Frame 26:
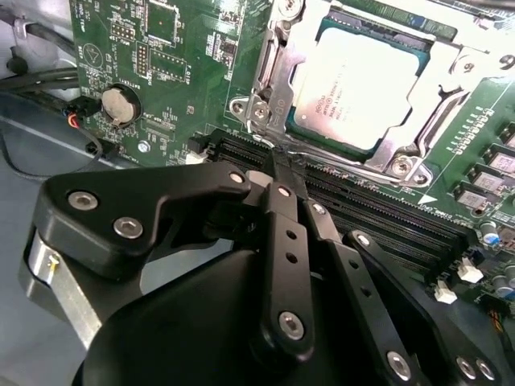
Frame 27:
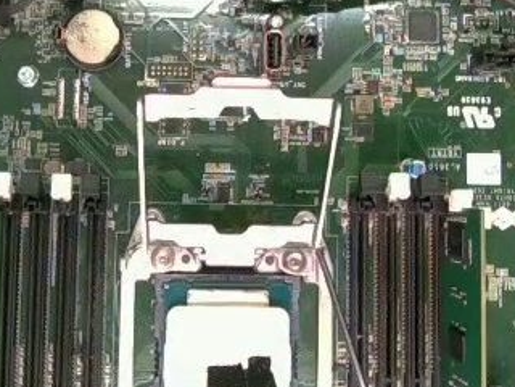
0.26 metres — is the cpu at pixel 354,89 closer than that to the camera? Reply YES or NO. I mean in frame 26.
YES
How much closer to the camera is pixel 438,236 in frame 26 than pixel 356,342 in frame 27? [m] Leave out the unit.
0.074
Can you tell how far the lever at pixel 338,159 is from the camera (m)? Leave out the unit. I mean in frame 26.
0.155
